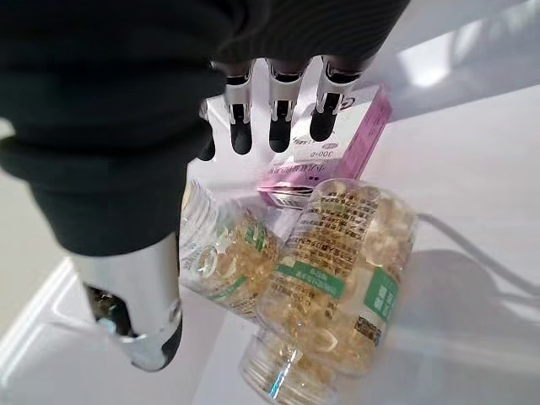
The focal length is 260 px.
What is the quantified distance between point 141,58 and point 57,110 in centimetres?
1.7

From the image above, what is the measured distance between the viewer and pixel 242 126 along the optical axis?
0.483 feet

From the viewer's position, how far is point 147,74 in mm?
47

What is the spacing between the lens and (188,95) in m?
0.054

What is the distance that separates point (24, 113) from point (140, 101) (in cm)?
1.9

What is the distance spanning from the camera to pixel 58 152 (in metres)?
0.049

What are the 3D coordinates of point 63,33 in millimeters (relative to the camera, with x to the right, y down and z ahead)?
(-31, -26, 40)

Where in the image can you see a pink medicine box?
(338, 152)

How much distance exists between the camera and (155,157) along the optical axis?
0.055 m

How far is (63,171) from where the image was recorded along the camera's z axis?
4.9 centimetres

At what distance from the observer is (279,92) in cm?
12.5

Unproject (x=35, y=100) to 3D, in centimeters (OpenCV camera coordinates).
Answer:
(-3.8, -1.7, 4.3)

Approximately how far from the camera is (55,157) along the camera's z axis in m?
0.049
